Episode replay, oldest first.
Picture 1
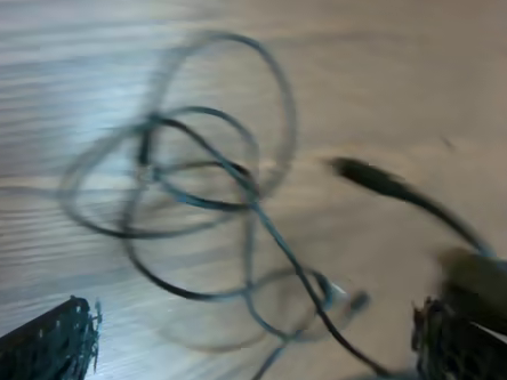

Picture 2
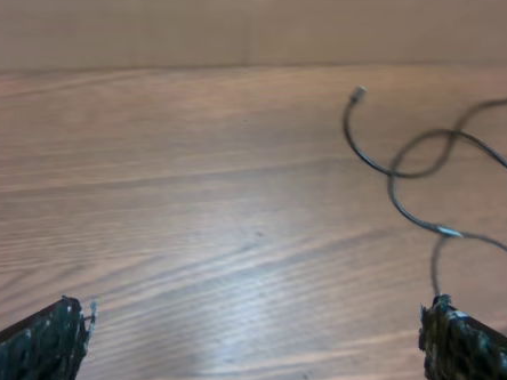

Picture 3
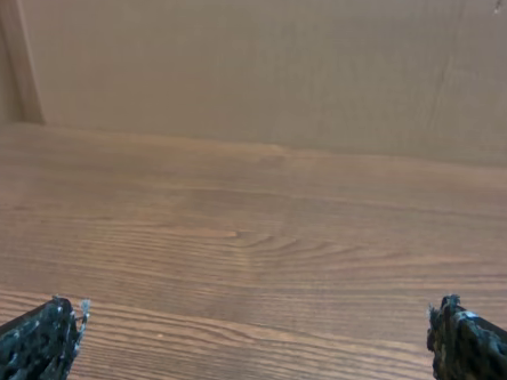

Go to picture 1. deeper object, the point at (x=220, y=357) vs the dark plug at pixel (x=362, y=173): The dark plug at pixel (x=362, y=173)
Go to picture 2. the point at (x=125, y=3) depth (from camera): 405 millimetres
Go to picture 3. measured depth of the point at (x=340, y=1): 514 millimetres
